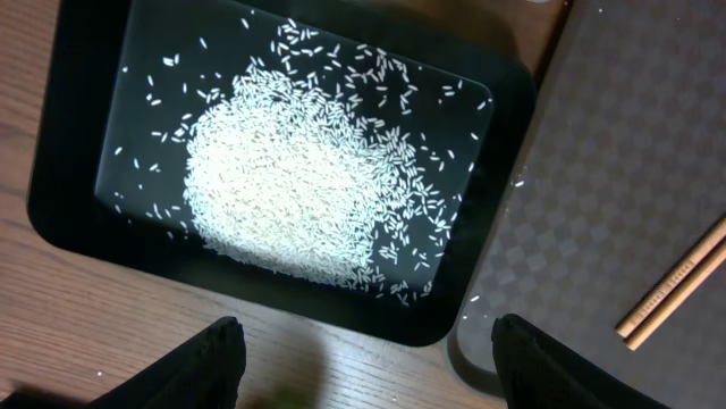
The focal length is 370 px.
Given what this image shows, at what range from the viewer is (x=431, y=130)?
0.25 meters

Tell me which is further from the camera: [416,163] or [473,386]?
[473,386]

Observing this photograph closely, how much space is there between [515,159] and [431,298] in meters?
0.12

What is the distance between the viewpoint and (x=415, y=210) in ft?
0.86

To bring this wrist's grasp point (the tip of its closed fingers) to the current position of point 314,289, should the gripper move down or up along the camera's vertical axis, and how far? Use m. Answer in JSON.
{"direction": "down", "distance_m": 0.027}

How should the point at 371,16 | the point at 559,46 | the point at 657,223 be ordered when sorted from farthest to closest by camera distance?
1. the point at 657,223
2. the point at 559,46
3. the point at 371,16

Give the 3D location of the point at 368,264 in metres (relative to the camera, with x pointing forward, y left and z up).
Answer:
(0.267, -0.002, -0.042)

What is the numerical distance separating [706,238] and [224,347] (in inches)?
13.37

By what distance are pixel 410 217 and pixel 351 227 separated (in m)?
0.04

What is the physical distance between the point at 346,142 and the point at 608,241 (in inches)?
8.08

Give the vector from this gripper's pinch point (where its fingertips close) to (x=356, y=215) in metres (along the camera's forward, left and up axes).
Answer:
(0.166, 0.005, 0.027)

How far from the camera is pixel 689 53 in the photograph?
24.8 centimetres

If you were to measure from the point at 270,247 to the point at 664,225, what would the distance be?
0.29m

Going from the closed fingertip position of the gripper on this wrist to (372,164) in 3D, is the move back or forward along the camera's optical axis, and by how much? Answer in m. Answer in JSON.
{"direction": "forward", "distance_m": 0.160}

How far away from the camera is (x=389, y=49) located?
24.2cm

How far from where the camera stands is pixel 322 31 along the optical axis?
0.24m

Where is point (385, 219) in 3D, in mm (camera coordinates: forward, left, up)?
(262, -14, -10)

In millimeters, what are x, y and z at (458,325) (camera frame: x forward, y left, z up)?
(279, -71, -91)

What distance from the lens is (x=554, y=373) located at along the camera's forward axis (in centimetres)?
6.4

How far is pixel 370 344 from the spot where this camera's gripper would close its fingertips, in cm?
20.2

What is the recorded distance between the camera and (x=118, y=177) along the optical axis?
25.5 centimetres

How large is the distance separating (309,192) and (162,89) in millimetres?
120

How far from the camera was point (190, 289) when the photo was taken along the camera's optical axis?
0.27 metres

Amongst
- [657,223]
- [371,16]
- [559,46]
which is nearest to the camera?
[371,16]

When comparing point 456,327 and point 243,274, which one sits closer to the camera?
point 243,274

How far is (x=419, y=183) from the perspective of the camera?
0.26 metres

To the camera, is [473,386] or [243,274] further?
[473,386]
